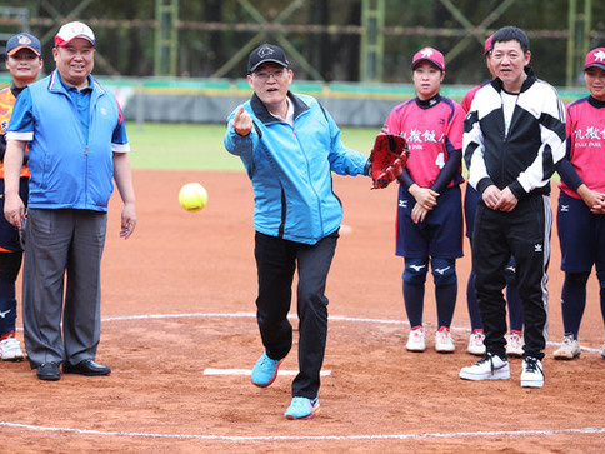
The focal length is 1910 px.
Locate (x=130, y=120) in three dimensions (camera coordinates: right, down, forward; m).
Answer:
(-6.02, -3.72, 66.85)

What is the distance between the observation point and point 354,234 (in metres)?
28.5

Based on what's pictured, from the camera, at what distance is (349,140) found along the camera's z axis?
183 feet

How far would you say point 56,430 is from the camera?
11.0m

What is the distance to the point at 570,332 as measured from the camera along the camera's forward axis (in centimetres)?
1562

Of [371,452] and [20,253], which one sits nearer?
[371,452]

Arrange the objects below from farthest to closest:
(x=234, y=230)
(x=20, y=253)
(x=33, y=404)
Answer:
(x=234, y=230) → (x=20, y=253) → (x=33, y=404)

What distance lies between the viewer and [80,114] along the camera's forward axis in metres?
13.8

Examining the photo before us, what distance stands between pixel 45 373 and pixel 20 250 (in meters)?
1.51

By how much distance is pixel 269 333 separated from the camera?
509 inches

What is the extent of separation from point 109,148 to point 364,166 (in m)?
2.30

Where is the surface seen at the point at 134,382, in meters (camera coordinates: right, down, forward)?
(-1.20, 1.11, 13.69)

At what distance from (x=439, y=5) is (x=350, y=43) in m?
4.74

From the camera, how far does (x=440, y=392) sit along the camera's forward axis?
43.6 feet

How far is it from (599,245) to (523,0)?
6030 cm

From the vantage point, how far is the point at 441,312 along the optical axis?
52.6 ft

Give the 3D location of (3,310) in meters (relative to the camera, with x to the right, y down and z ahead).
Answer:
(-2.36, 0.66, 15.03)

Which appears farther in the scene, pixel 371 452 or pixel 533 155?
pixel 533 155

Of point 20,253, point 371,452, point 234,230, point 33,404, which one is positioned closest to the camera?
point 371,452

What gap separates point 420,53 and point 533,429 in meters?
5.20

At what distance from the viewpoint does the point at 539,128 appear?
13448 mm

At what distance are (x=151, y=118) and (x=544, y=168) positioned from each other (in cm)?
5458

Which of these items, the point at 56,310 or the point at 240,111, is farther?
the point at 56,310
